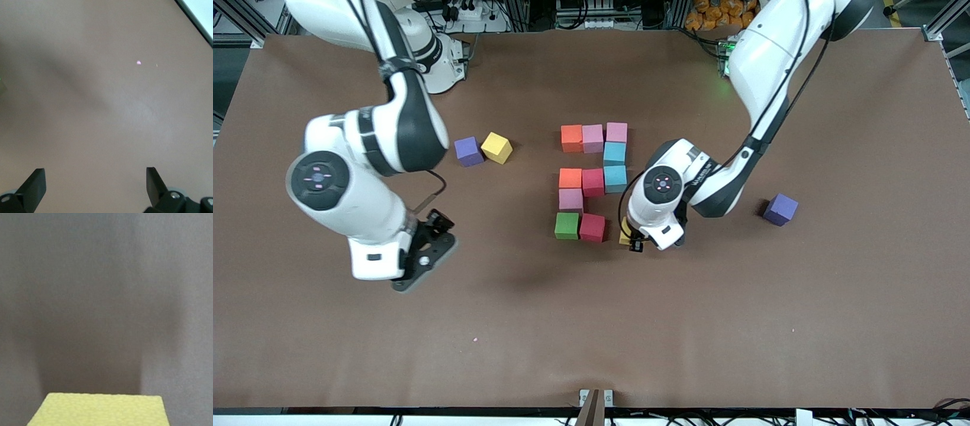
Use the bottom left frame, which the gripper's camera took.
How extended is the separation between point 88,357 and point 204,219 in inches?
4.45

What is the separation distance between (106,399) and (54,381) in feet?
0.257

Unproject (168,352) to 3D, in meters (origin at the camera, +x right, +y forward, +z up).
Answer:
(0.041, 0.204, -0.022)

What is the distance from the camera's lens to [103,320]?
0.205m

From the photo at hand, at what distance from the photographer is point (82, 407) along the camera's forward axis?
5.30 inches

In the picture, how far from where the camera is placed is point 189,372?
0.204m

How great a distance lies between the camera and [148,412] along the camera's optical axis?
0.130 meters

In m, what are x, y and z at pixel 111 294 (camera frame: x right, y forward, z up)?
(0.004, 0.203, 0.016)

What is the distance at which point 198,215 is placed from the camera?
0.193 meters

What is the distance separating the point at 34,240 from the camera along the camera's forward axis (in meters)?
0.204

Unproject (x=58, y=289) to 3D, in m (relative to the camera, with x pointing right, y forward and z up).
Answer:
(-0.031, 0.206, 0.019)

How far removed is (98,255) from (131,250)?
0.069 feet

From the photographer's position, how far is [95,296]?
204 millimetres

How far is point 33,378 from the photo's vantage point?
21.5cm

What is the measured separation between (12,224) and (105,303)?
7.6 cm

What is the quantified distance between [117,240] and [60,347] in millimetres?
78

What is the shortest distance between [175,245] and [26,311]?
10.4cm

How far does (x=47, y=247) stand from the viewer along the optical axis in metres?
0.204
